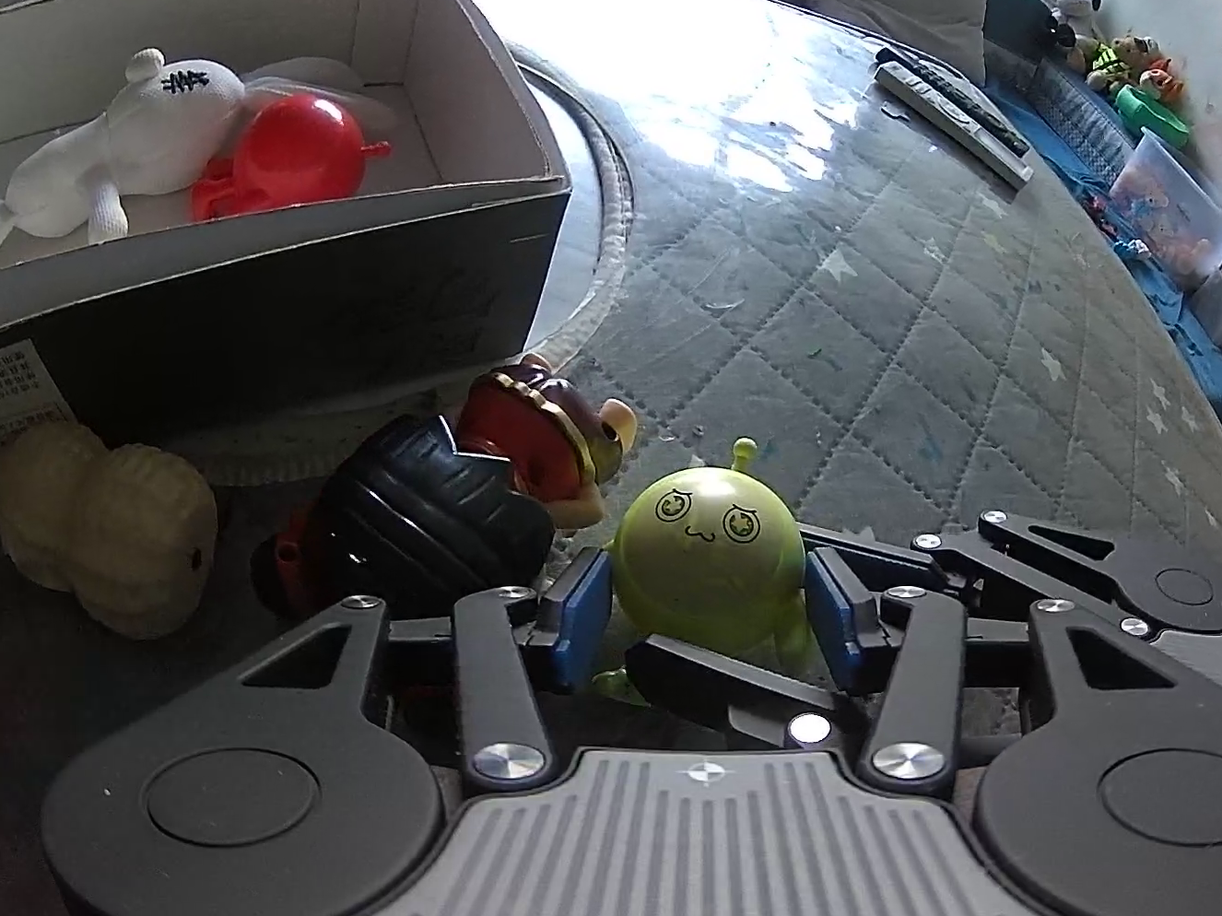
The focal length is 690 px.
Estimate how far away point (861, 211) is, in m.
0.371
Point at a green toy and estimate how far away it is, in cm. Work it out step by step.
Position in the image: (704, 564)
Edges: (632, 623), (802, 541)
Apparent size = √((802 − 632)² + (623 − 541)²) = 189 px
Real size ≈ 4.2 cm
Depth = focal length × real size ÷ apparent size = 690 × 4.2 ÷ 189 = 15.3 cm
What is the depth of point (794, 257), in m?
0.314
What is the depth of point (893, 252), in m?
0.358
